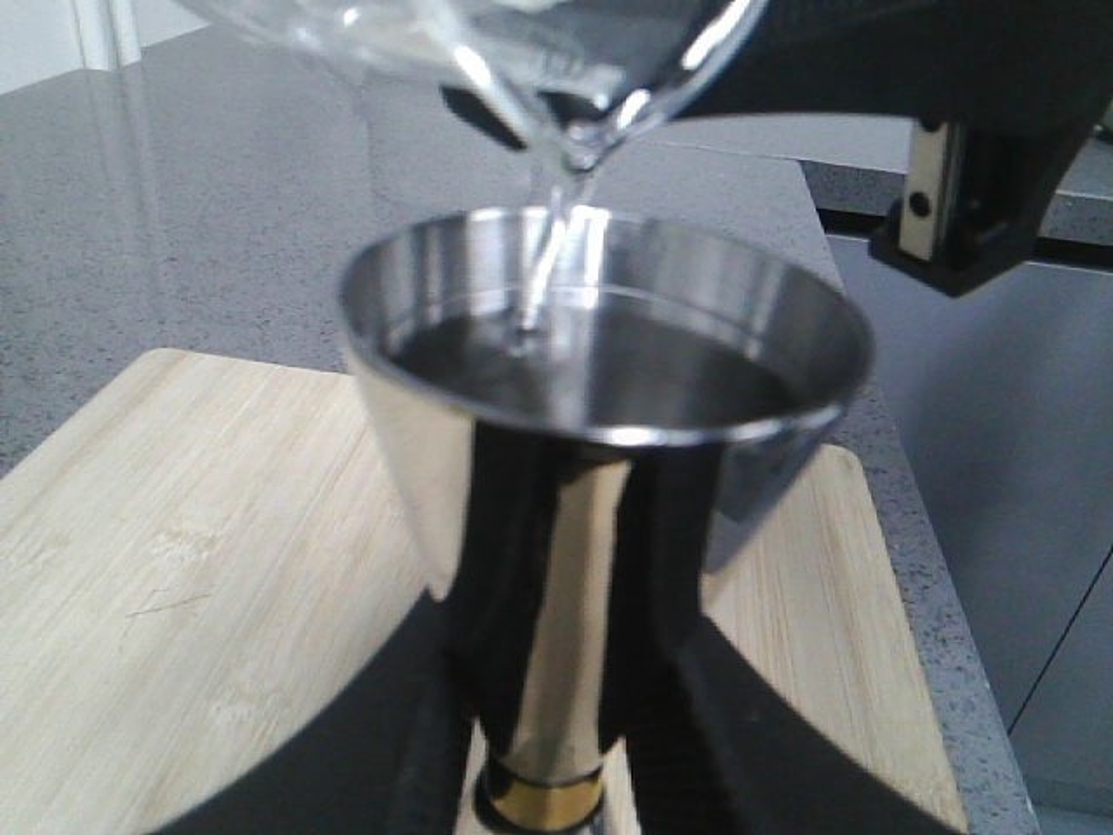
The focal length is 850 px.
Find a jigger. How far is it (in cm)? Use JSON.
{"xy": [585, 461], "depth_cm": 6.2}
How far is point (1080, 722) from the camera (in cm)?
101.1
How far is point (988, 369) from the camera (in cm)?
80.5
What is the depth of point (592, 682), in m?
0.083
